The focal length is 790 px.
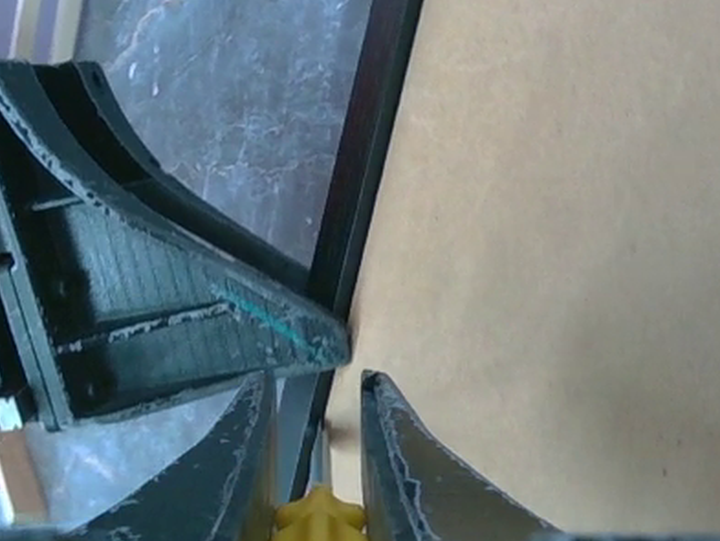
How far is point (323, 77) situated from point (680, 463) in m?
0.197

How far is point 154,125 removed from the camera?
0.434m

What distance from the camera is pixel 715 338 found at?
5.53 inches

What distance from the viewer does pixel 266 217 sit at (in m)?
0.319

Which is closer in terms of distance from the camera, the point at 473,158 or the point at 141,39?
the point at 473,158

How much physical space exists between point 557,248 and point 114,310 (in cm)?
12.2

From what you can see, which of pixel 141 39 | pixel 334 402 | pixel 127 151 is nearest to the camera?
pixel 334 402

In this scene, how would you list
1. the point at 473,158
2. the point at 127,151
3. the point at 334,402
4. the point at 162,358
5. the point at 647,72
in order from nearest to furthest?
the point at 334,402 → the point at 647,72 → the point at 473,158 → the point at 162,358 → the point at 127,151

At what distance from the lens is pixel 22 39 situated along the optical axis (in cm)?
55.9

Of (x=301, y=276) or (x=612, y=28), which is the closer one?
(x=612, y=28)

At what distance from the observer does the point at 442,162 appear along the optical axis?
0.671 ft

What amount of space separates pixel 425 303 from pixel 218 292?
0.058 meters

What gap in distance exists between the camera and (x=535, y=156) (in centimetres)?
17.9

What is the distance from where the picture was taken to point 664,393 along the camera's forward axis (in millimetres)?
147

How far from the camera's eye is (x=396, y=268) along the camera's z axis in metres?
0.216

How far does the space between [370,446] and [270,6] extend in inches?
10.65

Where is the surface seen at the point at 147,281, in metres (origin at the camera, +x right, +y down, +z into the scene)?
(-0.059, 0.003, 0.217)

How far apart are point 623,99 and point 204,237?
0.428 ft

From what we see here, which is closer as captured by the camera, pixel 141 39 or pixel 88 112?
pixel 88 112

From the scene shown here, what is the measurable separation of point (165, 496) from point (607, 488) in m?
0.101

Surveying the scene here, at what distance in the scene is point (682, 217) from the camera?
0.148 meters

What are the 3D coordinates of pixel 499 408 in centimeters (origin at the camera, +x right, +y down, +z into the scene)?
(3.1, 3.1, 18.0)

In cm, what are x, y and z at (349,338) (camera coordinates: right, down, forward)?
(-0.3, 2.0, 23.1)
